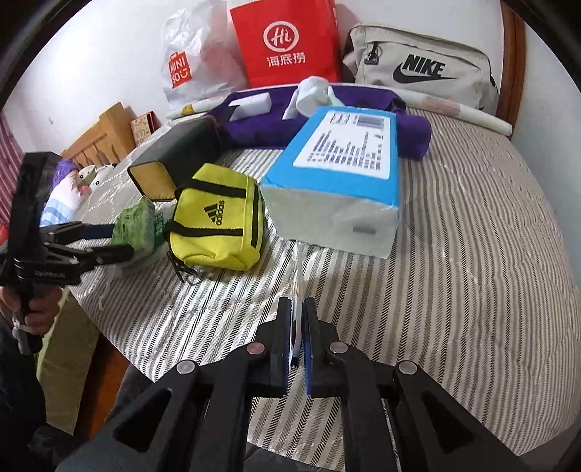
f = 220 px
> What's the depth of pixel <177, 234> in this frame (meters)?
0.157 m.
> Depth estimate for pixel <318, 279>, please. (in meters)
0.159 m.
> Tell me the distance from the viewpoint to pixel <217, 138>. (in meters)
0.277 m.
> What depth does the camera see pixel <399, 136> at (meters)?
0.212 m.
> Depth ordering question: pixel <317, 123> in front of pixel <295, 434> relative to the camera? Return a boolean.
False
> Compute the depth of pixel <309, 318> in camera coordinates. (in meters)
0.094 m.
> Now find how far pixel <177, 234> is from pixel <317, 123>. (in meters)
0.155 m.
